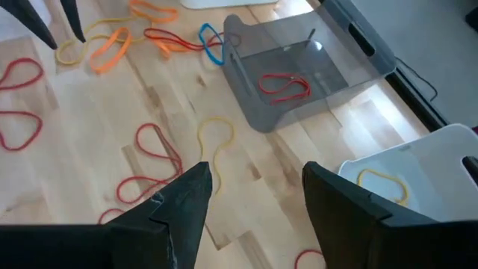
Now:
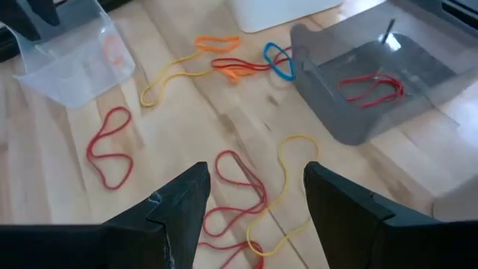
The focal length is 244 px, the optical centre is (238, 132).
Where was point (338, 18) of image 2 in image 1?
[273, 15]
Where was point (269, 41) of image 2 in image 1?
[206, 22]
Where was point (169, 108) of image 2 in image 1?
[92, 71]
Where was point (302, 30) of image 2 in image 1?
[236, 21]
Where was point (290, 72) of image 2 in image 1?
[221, 57]
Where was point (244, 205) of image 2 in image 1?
[160, 176]
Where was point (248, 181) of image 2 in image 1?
[166, 155]
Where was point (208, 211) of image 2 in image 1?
[124, 180]
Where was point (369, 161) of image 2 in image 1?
[273, 147]
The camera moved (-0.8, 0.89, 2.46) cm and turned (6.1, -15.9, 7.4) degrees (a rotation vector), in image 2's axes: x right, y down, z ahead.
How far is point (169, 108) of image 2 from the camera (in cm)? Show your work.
Match in image 1: (92, 71)
Lens distortion: small
With the camera's turn undone = (92, 71) rotated by (-6.1, 15.9, -7.4) degrees = (170, 116)
Disparity in y = 116 - 108 = 8 px, too small to triangulate
Depth by eye ≈ 33.9 cm
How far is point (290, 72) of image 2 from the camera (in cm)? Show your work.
Match in image 1: (221, 57)
Lens distortion: small
With the camera's turn undone = (221, 57) rotated by (-6.1, 15.9, -7.4) degrees = (281, 82)
Disparity in y = 82 - 72 = 10 px
Pixels from centre = 82 - 132 = -50 px
Depth = (focal length × move down - pixels from centre × move ahead) / disparity = (244 × 0.89 - (-50) × 2.46) / 10 = (217.16 - (-123)) / 10 = 340.16 / 10 = 34.0 cm
